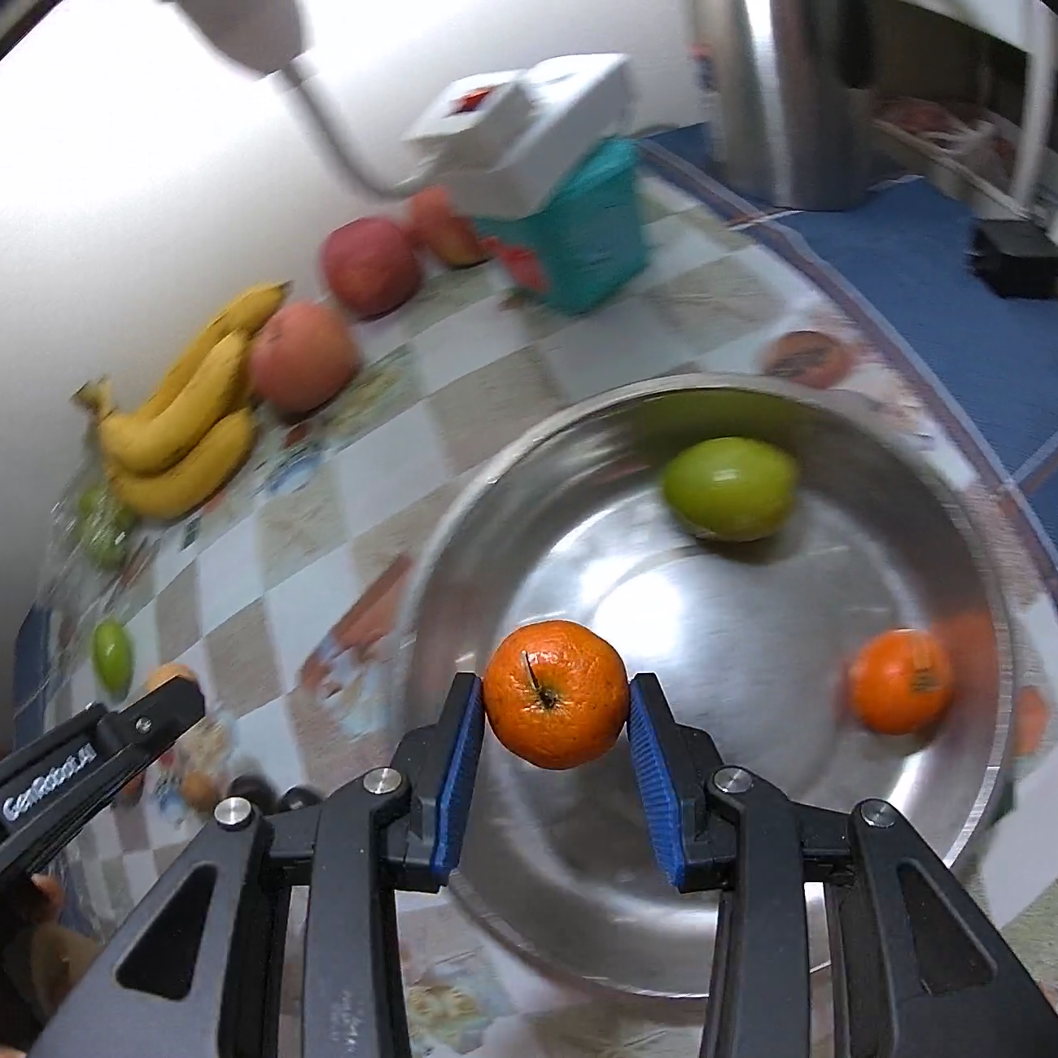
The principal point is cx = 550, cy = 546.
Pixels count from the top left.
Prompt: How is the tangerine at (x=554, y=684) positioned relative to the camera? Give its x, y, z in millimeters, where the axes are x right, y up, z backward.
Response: (1, -28, -110)

